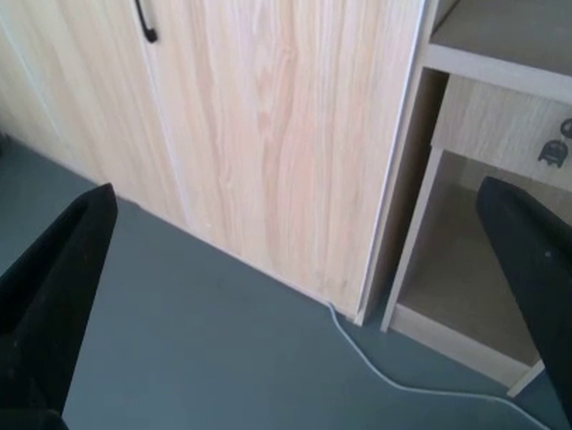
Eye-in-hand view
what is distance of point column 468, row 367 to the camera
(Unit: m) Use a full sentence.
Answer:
In this image, the depth of point column 468, row 367 is roughly 1.014 metres.
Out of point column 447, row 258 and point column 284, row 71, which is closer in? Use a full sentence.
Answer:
When point column 447, row 258 and point column 284, row 71 are compared by distance to the camera, the closer is point column 284, row 71.
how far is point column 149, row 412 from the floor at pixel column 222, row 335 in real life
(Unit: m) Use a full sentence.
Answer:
The vector from the floor at pixel column 222, row 335 to point column 149, row 412 has a length of 0.219 metres.
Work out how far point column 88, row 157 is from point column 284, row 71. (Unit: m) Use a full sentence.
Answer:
From point column 88, row 157 to point column 284, row 71 it is 0.682 metres.
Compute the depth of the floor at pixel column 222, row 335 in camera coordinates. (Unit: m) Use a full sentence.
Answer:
The depth of the floor at pixel column 222, row 335 is 1.033 metres.
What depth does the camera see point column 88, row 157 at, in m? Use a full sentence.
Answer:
Along the camera's viewing axis, point column 88, row 157 is 1.109 metres out.
